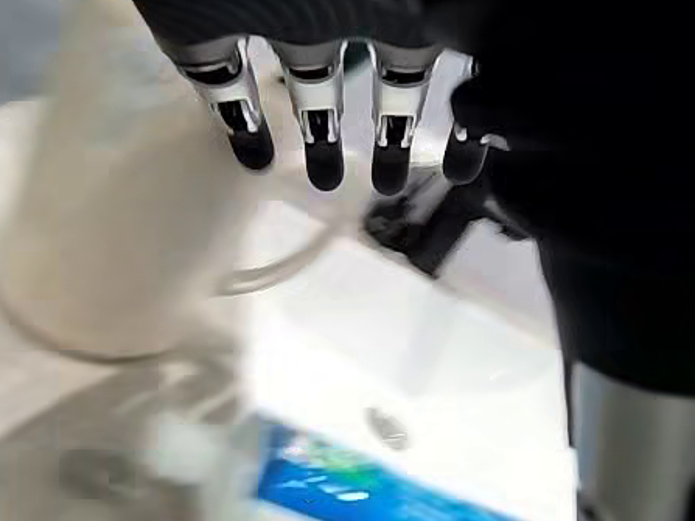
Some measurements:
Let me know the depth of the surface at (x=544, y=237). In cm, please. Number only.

6.5

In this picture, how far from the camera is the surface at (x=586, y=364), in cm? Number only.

6.7

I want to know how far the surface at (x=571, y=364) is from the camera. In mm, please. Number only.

70

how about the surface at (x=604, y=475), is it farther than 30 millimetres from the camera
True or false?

true

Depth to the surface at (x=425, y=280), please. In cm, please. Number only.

57.7

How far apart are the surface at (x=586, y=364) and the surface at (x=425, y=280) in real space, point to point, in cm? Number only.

51.4

